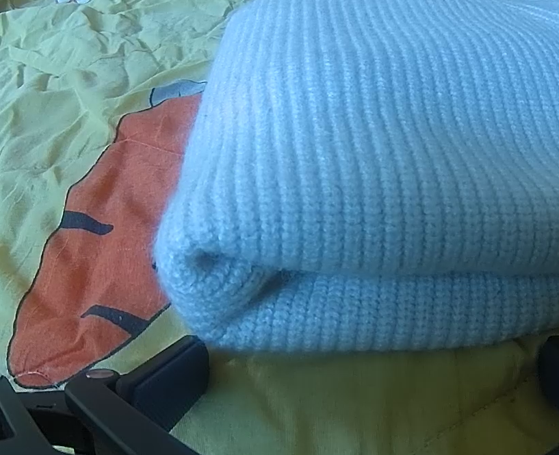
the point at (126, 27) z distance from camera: 0.41 m.
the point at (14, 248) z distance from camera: 0.19 m.
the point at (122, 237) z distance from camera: 0.19 m.
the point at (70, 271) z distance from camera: 0.18 m.
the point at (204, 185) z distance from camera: 0.12 m.
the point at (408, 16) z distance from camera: 0.18 m.
